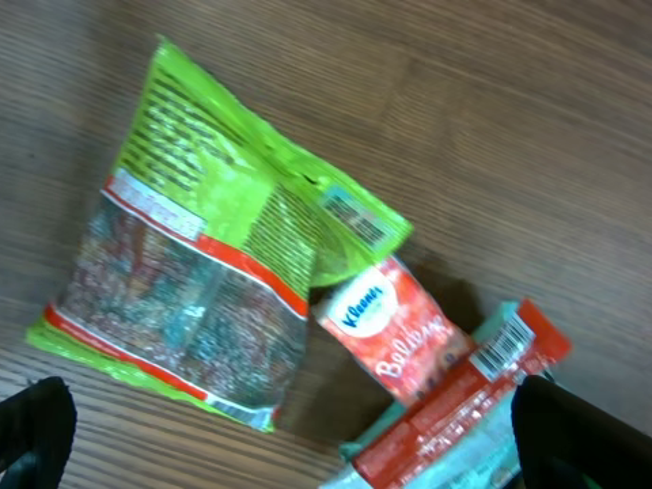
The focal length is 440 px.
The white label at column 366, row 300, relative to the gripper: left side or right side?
right
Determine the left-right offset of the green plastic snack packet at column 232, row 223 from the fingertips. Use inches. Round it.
left by 1 in
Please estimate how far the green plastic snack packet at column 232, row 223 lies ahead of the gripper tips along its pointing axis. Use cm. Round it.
11 cm
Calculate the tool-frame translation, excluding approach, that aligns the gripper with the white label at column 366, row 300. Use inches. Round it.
right by 1 in, down by 2 in
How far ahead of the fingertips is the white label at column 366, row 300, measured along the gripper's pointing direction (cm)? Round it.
12 cm
